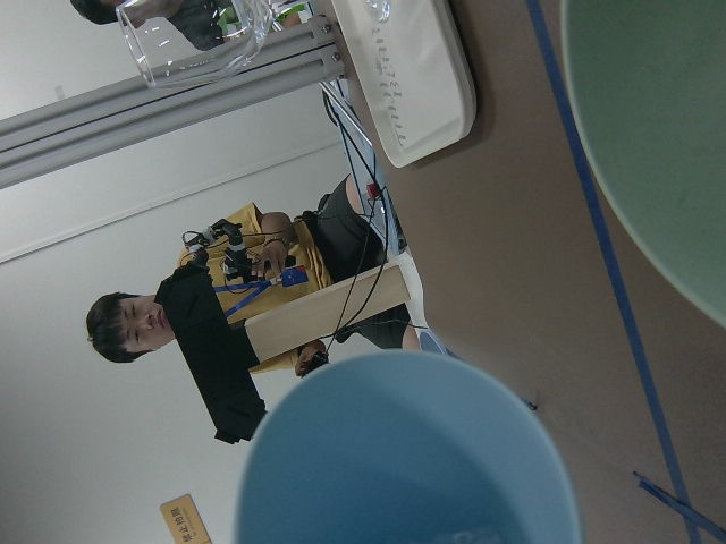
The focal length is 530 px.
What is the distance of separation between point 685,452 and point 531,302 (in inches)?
5.44

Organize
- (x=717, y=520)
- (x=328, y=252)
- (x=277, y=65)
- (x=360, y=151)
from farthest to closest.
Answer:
(x=328, y=252) > (x=360, y=151) > (x=277, y=65) > (x=717, y=520)

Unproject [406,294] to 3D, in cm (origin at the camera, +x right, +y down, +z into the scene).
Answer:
(10.4, 4.6, 127.4)

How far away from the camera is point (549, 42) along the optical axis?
0.816 ft

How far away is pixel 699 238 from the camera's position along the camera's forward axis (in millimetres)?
147

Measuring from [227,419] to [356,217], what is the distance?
1.985ft

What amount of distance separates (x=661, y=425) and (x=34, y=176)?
0.62 m

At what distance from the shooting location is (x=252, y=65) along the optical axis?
58.5 cm

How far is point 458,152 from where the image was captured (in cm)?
39.8

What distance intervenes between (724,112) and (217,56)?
0.35 meters

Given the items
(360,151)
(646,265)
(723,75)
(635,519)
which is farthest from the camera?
(360,151)

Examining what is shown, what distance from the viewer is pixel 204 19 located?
388mm

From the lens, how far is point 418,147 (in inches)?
18.14

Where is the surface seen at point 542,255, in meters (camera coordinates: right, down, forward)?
(0.114, -0.012, 0.336)

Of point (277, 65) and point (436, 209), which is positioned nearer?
point (436, 209)

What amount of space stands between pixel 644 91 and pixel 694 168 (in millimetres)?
26

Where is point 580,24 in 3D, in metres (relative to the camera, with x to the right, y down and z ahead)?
(0.061, -0.070, 0.147)

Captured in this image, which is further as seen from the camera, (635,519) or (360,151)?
(360,151)

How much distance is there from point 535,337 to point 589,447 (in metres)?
0.09

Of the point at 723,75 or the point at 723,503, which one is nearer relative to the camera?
the point at 723,75

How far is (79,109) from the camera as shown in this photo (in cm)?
56.7

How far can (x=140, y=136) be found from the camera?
0.58 metres

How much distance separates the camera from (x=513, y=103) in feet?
0.98
